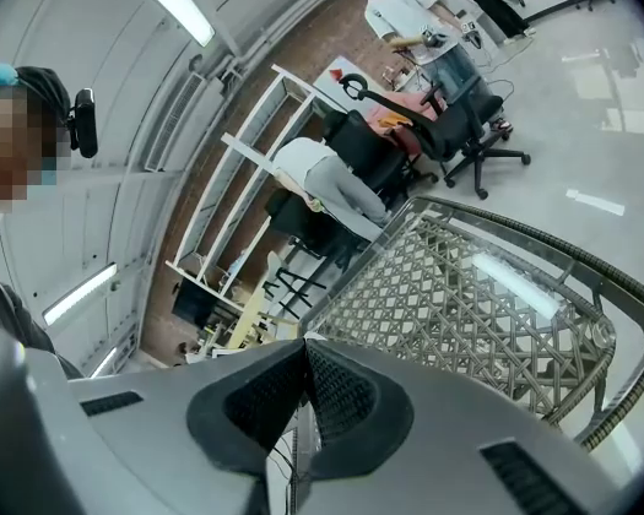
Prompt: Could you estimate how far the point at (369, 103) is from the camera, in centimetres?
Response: 165.4 centimetres

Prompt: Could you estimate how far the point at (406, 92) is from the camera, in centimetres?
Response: 169.3 centimetres

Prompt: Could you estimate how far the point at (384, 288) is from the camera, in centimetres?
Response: 44.2 centimetres

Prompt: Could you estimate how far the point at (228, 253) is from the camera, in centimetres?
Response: 280.4 centimetres

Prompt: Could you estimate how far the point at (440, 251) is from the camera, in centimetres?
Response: 35.9 centimetres

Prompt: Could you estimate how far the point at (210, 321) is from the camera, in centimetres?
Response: 310.8 centimetres

